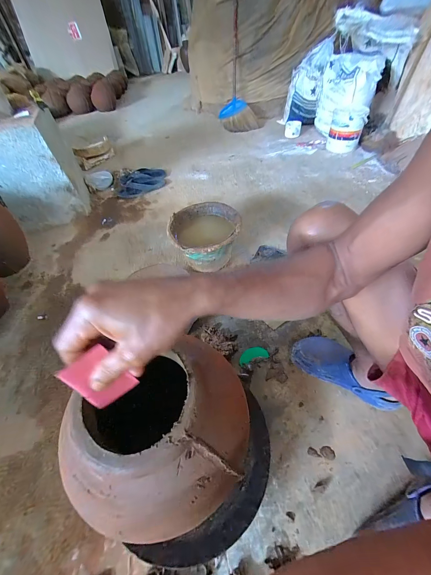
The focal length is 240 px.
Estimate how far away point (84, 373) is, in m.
0.246
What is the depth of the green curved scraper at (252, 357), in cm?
69.6
